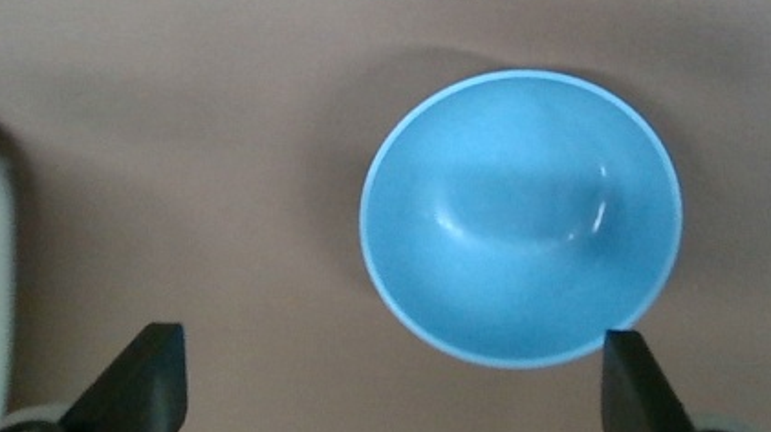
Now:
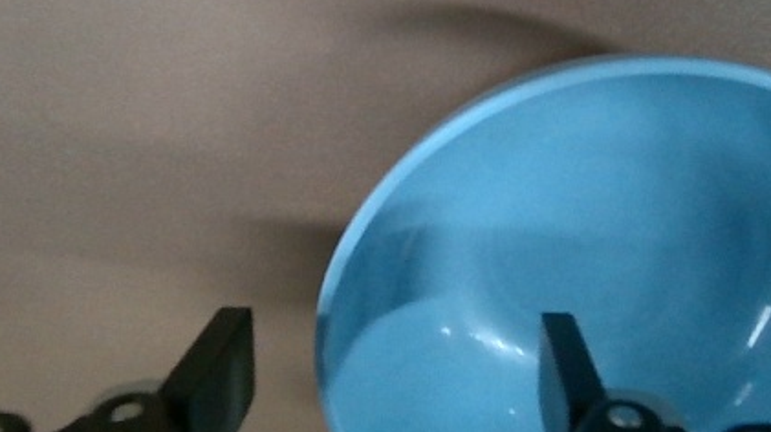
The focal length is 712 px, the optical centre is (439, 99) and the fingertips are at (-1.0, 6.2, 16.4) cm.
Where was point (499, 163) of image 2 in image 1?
[452, 129]
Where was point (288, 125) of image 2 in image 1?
[341, 109]
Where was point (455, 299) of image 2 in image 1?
[431, 205]
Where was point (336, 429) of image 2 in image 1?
[369, 262]
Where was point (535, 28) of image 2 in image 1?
[472, 58]
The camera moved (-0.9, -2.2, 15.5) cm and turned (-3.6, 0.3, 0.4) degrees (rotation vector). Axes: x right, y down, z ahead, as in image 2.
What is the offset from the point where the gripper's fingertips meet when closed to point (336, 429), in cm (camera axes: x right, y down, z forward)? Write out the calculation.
Same point in image 1: (369, 262)
Lens distortion: small
Corrected for the turn = (369, 262) rotated by (3.6, -0.3, -0.4) degrees = (367, 216)
Disparity in y = 216 - 429 = -213 px
Pixels from centre = 216 - 99 = 117 px
Depth = (focal length * move down - pixels from centre * move ahead) / disparity = (712 * (-2.2) - 117 * 15.5) / (-213) = (-1566.4 - 1813.5) / (-213) = -3379.9 / (-213) = 15.9 cm
Right of the camera = (x - centre x) * depth / focal length = (336 - 439) * 15.9 / 712 = -2.3 cm
Down from the camera = (y - centre y) * depth / focal length = (429 - 99) * 15.9 / 712 = 7.4 cm
Offset = (right, down, depth) - fingertips = (-2.3, 7.4, 15.9) - (-1.0, 6.2, 16.4) = (-1.3, 1.2, -0.5) cm
Between the fingers? maybe
